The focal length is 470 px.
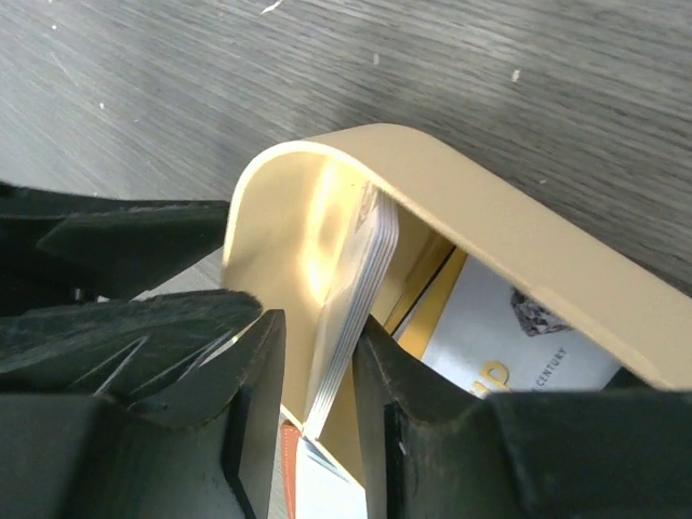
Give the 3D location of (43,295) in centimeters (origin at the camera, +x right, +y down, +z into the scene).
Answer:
(-11.7, 1.4, 17.5)

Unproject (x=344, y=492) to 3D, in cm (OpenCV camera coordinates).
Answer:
(-0.1, 10.9, 21.7)

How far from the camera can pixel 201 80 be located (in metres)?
0.199

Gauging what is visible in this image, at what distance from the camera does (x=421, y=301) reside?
0.150 m

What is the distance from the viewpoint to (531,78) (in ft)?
0.390

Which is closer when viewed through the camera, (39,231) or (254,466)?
(254,466)

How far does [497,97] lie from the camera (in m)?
0.126

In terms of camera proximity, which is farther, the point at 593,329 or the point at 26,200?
the point at 26,200

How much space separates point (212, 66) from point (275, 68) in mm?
37

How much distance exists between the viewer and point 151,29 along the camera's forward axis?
0.682ft

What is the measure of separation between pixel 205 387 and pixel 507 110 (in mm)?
102

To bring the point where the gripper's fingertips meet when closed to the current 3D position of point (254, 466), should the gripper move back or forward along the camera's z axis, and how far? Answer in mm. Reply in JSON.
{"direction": "back", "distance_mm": 64}

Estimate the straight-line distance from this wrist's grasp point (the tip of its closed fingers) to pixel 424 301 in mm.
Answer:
35

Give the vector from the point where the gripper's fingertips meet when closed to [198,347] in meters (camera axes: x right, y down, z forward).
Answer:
(-0.042, 0.011, 0.011)

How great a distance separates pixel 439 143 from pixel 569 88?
0.034 m

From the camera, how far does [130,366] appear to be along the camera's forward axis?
15.3 cm

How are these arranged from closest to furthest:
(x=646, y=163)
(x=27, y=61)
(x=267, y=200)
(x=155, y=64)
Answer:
(x=646, y=163), (x=267, y=200), (x=155, y=64), (x=27, y=61)

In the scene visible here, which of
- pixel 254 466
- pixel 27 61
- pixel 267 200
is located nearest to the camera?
pixel 254 466

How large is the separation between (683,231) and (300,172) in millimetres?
101

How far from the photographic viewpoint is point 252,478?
8.3 centimetres

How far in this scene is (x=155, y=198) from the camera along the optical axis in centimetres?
26.0

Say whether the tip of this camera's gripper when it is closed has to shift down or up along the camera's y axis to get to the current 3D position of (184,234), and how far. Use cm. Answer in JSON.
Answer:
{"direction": "up", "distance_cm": 3.0}

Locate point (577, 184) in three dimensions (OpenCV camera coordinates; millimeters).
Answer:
(59, -19, 121)

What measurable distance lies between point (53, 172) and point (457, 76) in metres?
0.331

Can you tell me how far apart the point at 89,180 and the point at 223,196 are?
150 mm

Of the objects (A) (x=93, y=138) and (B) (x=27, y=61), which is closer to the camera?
(A) (x=93, y=138)

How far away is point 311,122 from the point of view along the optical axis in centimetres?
16.9
